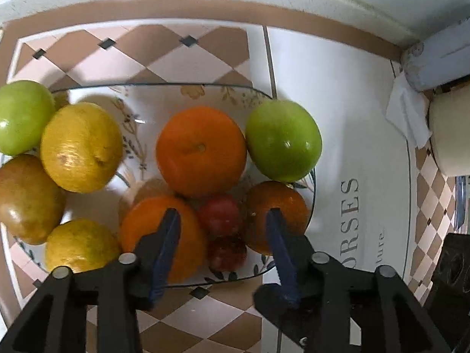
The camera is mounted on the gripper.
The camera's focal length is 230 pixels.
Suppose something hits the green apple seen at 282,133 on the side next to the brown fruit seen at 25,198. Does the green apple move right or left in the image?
right
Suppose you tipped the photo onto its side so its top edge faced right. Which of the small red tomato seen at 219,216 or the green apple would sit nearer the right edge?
the green apple
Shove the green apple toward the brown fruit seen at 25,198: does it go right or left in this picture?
left
